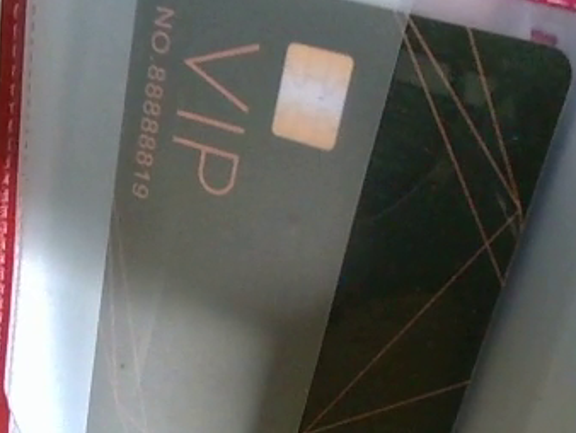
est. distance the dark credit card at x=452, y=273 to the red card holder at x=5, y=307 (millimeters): 79
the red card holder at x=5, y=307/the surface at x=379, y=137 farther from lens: red card holder at x=5, y=307
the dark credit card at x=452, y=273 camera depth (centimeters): 8
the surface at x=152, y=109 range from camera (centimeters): 9
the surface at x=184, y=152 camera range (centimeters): 9
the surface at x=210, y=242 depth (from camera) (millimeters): 93
